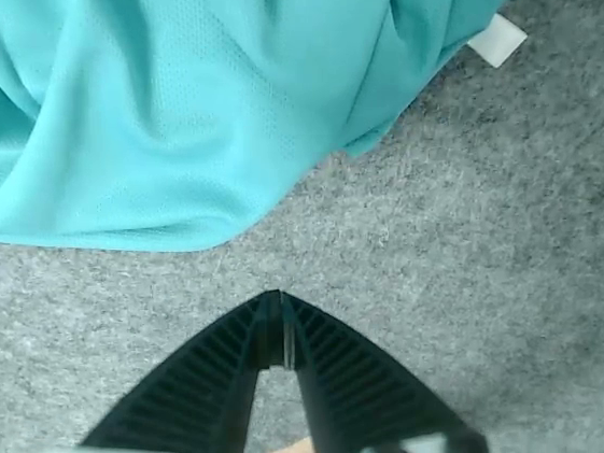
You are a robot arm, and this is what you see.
The spot at (527, 278) sits 0.21 m from the camera.
Of the spot at (423, 107) and the spot at (392, 76), nearest the camera position is the spot at (392, 76).
Depth comparison of the white tag located at (495, 40) and the spot at (432, 257): the farther is the spot at (432, 257).
